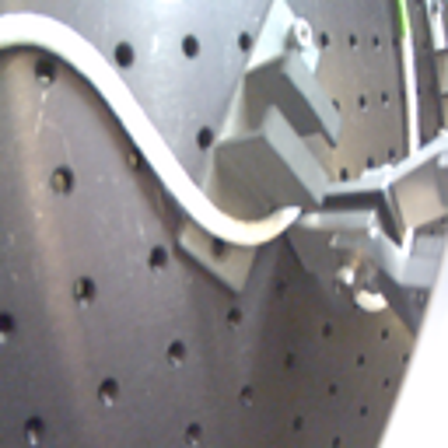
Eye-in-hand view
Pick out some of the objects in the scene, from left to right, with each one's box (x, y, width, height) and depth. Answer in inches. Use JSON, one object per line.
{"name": "white cable", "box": [0, 14, 301, 231], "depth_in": 3.3}
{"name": "gray metal bracket", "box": [178, 0, 162, 294], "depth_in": 4.4}
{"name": "silver metal screw", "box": [287, 18, 25, 31], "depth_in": 5.5}

